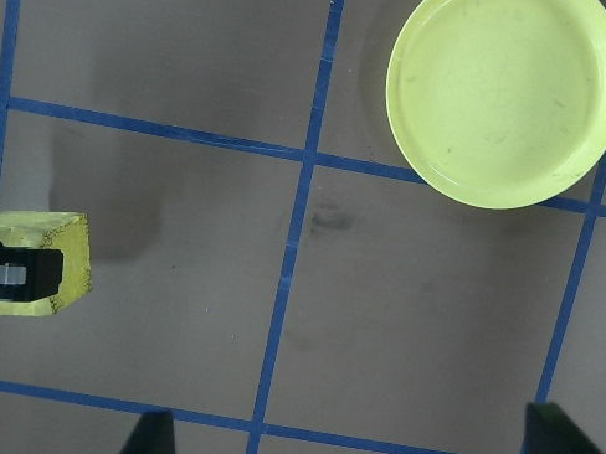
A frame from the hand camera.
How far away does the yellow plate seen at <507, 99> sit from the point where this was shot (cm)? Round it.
45

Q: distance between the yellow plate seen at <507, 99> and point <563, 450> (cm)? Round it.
37

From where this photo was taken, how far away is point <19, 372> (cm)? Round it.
49

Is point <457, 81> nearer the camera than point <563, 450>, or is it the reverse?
point <563, 450>

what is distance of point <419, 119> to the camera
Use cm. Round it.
45

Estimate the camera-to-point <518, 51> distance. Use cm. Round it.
44

